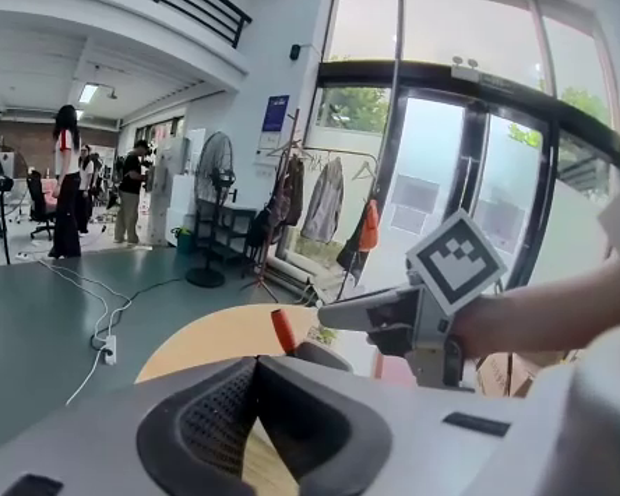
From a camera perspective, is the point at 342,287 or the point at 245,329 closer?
the point at 245,329

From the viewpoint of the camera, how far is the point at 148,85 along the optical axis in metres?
2.479

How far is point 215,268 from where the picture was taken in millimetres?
2224

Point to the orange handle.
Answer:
[285,329]

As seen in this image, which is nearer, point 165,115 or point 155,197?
point 155,197

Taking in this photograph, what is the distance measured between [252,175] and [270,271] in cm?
122.6

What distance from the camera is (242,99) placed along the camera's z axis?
96.28 inches

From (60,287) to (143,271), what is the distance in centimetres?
79.2

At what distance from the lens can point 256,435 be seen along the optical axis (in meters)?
0.210

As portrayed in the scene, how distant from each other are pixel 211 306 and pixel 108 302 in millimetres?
829

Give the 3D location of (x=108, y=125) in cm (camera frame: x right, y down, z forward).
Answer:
(-516.0, -352.8, 354.9)

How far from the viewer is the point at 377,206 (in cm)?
222.1

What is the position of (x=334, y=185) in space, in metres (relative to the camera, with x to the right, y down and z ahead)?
(0.240, -0.590, 1.990)

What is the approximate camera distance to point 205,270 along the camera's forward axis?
204.4 centimetres

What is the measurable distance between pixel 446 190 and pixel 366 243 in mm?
1005

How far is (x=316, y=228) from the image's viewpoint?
82.80 inches

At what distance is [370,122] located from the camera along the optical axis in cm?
216.6

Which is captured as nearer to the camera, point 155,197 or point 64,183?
point 64,183
